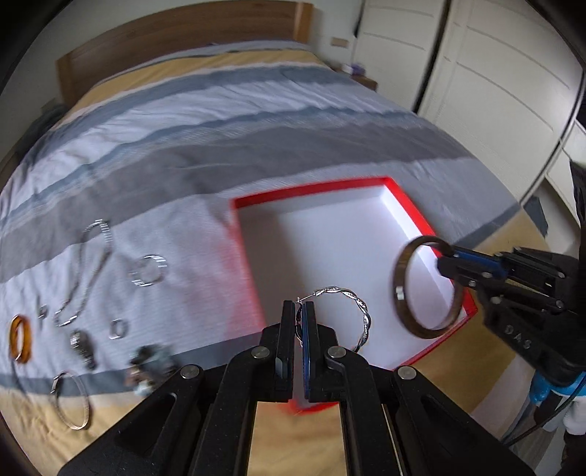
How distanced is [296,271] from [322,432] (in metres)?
0.15

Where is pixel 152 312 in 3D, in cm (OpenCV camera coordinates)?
(-13.5, 5.9, 17.3)

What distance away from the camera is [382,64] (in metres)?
1.20

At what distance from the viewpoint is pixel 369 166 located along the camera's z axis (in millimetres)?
333

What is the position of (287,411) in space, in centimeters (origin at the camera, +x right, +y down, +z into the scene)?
(-0.8, 12.7, 14.4)

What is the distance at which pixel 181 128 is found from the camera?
368 mm

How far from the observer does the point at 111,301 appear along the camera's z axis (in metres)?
0.17

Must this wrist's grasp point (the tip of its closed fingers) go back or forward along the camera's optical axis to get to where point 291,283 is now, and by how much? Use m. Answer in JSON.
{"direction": "forward", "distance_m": 0.084}

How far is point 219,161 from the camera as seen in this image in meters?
0.31

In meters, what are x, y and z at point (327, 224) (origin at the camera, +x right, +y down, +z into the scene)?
(0.034, -0.028, 0.258)

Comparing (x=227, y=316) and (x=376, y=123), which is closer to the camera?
(x=227, y=316)

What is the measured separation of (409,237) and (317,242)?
0.396 ft

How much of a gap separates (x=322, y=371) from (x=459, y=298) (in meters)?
0.13

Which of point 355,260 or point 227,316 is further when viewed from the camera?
point 355,260

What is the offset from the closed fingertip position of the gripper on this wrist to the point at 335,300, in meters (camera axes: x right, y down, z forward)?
(0.035, 0.014, 0.078)

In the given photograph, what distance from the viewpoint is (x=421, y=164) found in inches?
14.76

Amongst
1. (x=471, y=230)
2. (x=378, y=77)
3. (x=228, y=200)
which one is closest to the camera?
(x=228, y=200)

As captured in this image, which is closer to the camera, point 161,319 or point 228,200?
point 161,319

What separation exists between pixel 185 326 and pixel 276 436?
12.0 cm

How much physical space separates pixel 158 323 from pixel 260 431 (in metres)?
0.13

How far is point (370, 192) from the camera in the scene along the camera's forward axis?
28.0 cm

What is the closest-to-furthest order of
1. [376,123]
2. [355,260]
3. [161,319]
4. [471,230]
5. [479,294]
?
1. [479,294]
2. [161,319]
3. [355,260]
4. [471,230]
5. [376,123]

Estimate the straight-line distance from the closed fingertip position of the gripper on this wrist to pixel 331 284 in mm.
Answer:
93

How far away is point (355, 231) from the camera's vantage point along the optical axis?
0.26 metres

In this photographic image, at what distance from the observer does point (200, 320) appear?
0.18 m

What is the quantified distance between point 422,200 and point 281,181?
0.21m

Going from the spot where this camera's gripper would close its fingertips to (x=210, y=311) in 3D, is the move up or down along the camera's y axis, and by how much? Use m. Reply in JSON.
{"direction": "down", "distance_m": 0.020}
